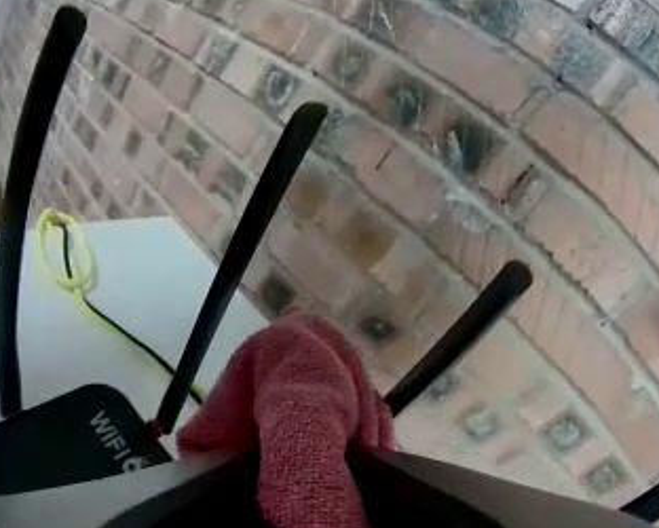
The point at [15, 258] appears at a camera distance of 84 mm.
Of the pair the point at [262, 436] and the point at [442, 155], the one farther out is the point at [442, 155].
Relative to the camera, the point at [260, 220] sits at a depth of 119 mm.
